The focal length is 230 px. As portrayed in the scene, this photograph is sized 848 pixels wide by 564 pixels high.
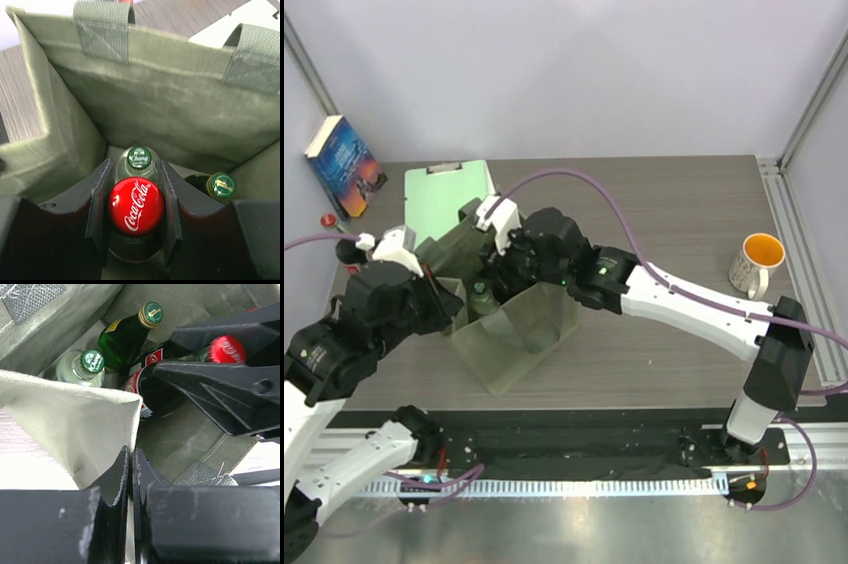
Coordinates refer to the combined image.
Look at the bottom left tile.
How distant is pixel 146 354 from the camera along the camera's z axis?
33.0cm

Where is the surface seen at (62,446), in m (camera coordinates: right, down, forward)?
(-0.126, 0.037, 0.368)

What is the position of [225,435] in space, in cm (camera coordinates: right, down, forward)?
(7.8, 1.1, 20.7)

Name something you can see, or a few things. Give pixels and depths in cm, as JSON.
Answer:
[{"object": "dark Coca-Cola bottle", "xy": [155, 395], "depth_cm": 25.7}]

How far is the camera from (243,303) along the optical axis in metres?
0.216

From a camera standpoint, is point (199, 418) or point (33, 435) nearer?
point (199, 418)

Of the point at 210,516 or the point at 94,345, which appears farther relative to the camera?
the point at 94,345

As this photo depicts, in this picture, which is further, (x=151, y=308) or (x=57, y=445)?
(x=57, y=445)

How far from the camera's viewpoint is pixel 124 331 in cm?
30.6

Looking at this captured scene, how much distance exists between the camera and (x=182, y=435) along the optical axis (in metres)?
0.251

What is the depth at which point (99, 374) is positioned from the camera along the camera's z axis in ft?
0.931

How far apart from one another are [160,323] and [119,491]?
299 millimetres

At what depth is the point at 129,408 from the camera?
0.151 meters

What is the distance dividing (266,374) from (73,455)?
312 millimetres

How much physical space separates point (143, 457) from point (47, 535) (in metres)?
0.099

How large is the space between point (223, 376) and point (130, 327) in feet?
0.646

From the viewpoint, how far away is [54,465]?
1.277 ft

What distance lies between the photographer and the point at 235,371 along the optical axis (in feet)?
0.432
